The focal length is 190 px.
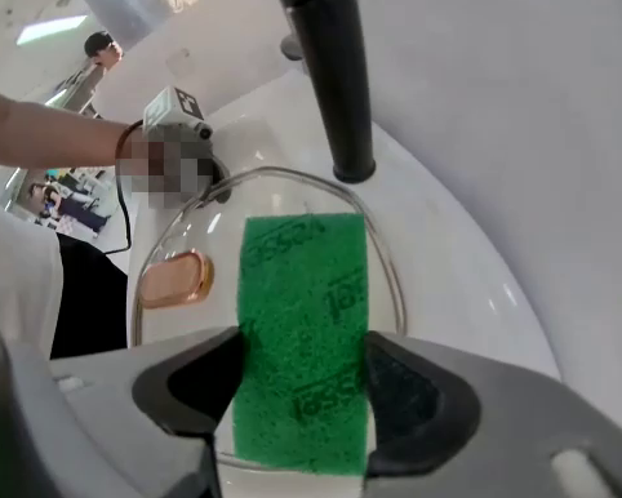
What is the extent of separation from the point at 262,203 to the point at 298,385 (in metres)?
0.194

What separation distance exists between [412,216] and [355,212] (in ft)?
0.171

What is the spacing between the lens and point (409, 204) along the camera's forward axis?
16.3 centimetres

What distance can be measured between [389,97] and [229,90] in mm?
400

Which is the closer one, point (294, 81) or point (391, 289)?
point (391, 289)

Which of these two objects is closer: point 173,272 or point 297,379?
point 297,379

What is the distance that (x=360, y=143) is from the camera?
144 millimetres

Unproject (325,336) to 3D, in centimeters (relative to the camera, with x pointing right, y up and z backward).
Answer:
(0.7, -4.0, -8.7)

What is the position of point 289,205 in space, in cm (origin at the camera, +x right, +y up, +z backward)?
(-2.4, 4.9, -21.6)

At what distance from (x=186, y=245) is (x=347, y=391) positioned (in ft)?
0.835

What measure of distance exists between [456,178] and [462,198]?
1.9cm

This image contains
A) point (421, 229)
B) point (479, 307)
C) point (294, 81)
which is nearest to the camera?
point (479, 307)

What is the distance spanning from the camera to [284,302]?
95mm

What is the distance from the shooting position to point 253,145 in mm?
280

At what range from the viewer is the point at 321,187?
20.5cm

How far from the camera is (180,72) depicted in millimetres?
283

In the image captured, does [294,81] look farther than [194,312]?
Yes

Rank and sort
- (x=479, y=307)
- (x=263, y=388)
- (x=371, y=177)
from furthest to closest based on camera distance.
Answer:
(x=371, y=177) → (x=479, y=307) → (x=263, y=388)

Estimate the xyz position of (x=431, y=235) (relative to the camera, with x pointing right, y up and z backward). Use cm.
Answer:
(10.1, 1.0, -14.8)

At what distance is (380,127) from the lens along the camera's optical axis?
21.0 cm

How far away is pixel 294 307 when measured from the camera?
9.3 centimetres

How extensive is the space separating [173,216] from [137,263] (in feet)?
0.311

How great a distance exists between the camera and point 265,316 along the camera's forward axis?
0.093 meters
